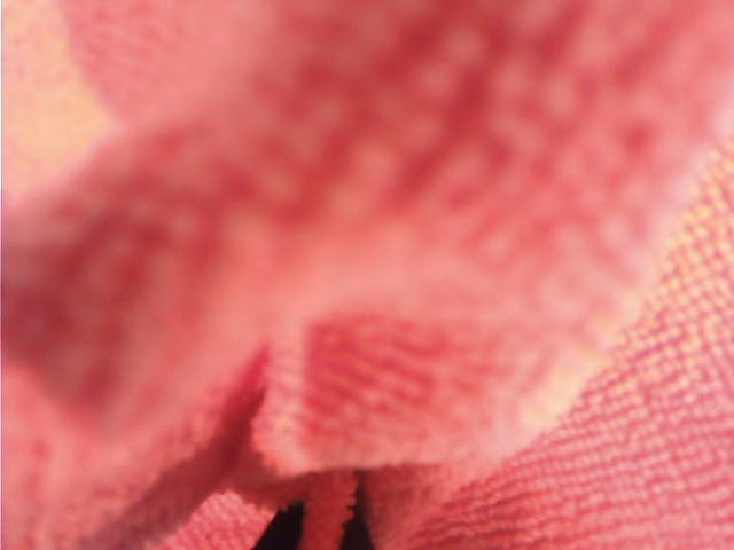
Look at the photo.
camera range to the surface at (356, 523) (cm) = 8.3
